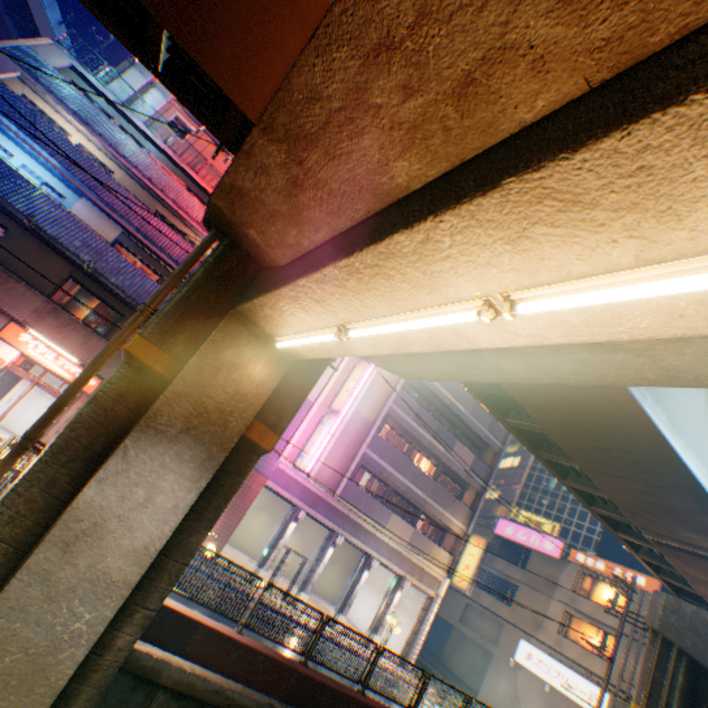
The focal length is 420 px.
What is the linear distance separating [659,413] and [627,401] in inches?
24.2

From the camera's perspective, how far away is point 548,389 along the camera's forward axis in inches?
274

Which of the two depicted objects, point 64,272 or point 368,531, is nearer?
point 64,272

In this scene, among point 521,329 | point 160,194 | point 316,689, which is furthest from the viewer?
point 160,194

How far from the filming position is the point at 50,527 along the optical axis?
6.20 m

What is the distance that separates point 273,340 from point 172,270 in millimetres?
16571

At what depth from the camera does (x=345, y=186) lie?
416 cm

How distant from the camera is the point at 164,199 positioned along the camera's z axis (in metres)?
22.1

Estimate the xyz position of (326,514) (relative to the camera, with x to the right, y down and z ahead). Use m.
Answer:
(-1.60, 8.80, 23.19)

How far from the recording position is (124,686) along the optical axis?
864 centimetres

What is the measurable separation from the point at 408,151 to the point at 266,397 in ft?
17.5

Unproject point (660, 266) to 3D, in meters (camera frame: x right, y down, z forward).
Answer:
(1.72, -0.50, 2.40)

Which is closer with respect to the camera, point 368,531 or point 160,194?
point 160,194

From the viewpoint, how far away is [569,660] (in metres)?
29.0

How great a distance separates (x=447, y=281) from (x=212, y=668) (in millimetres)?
10839

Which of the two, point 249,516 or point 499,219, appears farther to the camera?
point 249,516

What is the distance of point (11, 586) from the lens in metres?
5.65

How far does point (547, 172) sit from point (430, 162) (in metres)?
1.32

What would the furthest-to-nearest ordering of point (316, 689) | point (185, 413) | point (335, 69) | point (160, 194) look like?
1. point (160, 194)
2. point (316, 689)
3. point (185, 413)
4. point (335, 69)

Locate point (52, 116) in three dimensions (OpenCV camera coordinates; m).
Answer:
(-15.63, -12.31, 20.53)

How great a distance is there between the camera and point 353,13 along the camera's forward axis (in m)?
2.72

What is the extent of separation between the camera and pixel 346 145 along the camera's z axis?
12.1 feet

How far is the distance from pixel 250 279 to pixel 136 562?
5107 mm
